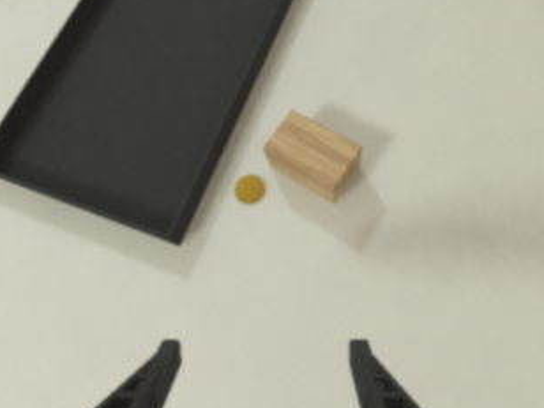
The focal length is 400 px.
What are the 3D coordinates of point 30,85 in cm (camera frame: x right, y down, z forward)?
(-20.0, -9.8, 32.9)

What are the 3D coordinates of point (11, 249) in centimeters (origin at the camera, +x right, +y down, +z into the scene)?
(-19.7, 3.4, 30.1)

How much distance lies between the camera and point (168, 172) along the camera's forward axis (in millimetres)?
300

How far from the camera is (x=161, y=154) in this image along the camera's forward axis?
306 mm

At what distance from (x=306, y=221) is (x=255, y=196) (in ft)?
0.13

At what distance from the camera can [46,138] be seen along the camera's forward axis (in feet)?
1.07

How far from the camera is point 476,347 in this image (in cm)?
23.3

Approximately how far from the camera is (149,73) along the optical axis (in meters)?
0.33

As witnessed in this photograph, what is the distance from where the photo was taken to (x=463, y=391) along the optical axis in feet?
0.74

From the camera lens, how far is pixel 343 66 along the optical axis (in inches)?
12.25

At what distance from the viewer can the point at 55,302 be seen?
28.2 cm
